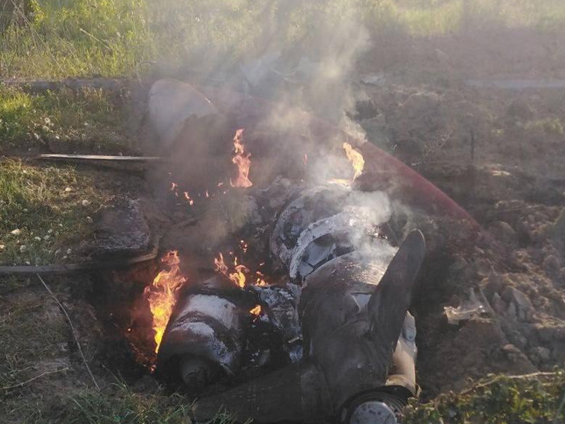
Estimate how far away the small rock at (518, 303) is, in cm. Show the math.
Edge pixels: (504, 292), (533, 316)
Physical span ~ 21.7 cm
Span in the image = sqrt((533 - 504)**2 + (316 - 292)**2) = 38 px
Focal length ~ 660 px
Depth = focal length * physical span / span in the image = 660 * 21.7 / 38 = 376.9 cm
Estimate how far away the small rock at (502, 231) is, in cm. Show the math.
Edge pixels: (491, 222), (515, 244)
Physical span ~ 22.9 cm
Span in the image = sqrt((515 - 491)**2 + (244 - 222)**2) = 33 px
Depth = focal length * physical span / span in the image = 660 * 22.9 / 33 = 458.0 cm
